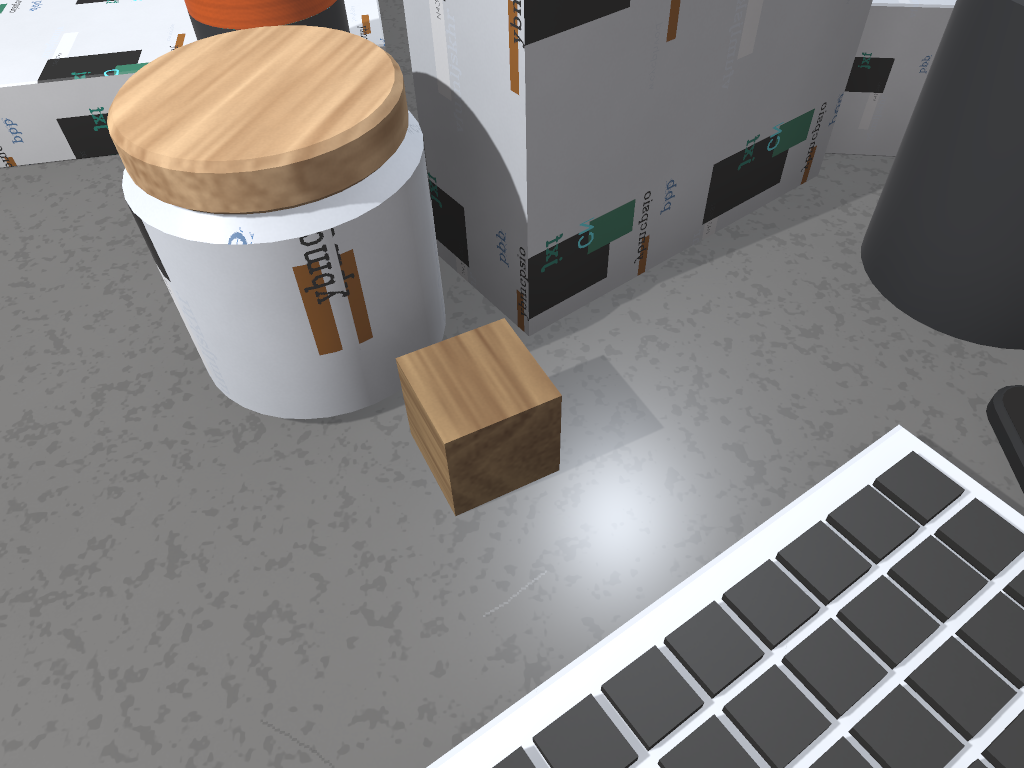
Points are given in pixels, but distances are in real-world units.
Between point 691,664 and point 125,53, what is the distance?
0.346m

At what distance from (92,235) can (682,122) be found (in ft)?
0.788

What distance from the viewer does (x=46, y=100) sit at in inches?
13.12

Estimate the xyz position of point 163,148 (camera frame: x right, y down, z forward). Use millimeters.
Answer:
(-83, -56, 181)

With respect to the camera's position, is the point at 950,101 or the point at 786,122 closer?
the point at 950,101

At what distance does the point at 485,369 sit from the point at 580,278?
7.1cm

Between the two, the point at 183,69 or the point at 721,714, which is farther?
the point at 183,69

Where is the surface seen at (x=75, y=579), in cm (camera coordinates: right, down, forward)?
(-12.1, 5.4, 21.1)

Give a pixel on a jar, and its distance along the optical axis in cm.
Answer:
(286,213), 18.9 cm

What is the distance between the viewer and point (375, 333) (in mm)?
223

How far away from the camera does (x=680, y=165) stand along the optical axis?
26.3 cm

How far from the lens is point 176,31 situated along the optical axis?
35.7 centimetres

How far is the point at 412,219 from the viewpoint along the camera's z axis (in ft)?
0.702

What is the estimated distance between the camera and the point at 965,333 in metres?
0.260

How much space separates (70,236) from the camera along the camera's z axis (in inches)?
12.44

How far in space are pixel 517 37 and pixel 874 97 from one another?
19.9 cm

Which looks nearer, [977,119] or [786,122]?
[977,119]

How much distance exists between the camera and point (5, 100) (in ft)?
1.083
